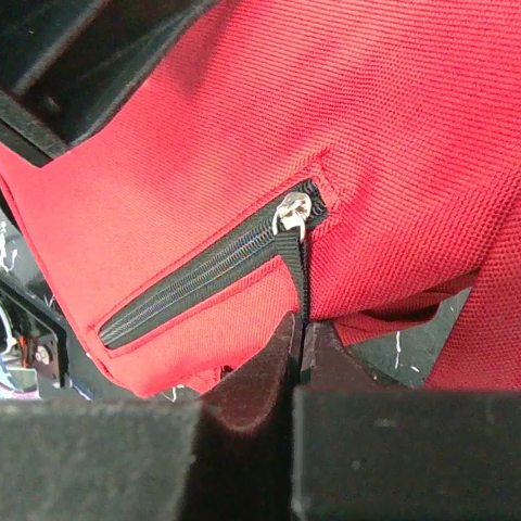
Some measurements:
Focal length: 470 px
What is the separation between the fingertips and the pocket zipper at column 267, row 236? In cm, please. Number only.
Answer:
2.9
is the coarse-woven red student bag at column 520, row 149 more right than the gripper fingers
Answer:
Yep.
